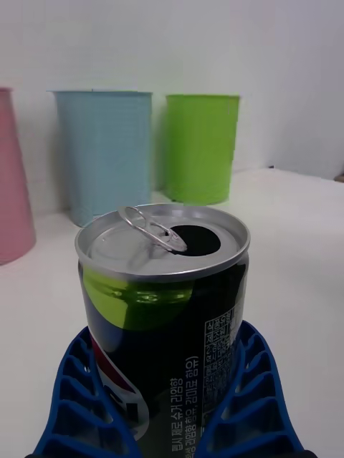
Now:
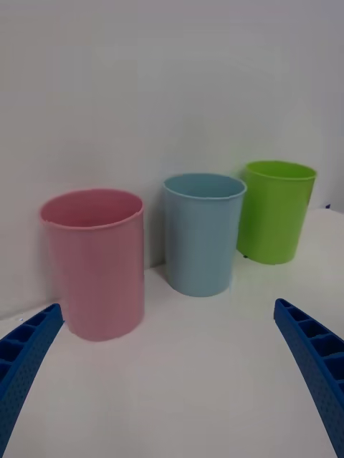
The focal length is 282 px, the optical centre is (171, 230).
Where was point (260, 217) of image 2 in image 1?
[183, 147]
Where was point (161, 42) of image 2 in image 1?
out of view
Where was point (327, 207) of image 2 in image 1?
[271, 167]
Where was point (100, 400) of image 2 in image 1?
out of view
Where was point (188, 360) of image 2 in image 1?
[70, 284]
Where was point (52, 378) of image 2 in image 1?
out of view
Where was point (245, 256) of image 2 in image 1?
[173, 200]
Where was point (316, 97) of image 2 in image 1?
[243, 32]
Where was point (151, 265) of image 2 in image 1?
[60, 209]
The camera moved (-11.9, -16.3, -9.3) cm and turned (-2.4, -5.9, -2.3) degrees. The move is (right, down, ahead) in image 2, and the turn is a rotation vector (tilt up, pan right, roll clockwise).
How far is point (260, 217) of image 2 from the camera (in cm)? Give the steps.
In image 1: (183, 147)
Lens distortion: small
With the camera's turn undone = (183, 147) rotated by (2.4, 5.9, 2.3) degrees = (216, 134)
Shift in y = 134 − 217 = -83 px
Pixels from centre = 134 − 230 = -96 px
Depth = (focal length × move down − pixels from centre × move ahead) / shift = (282 × (-16.3) − (-96) × (-9.3)) / (-83) = (-4596.6 − 892.8) / (-83) = -5489.4 / (-83) = 66.1 cm
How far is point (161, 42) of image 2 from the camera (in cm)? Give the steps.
In image 1: out of view, so can't triangulate
Depth ≈ 49.6 cm
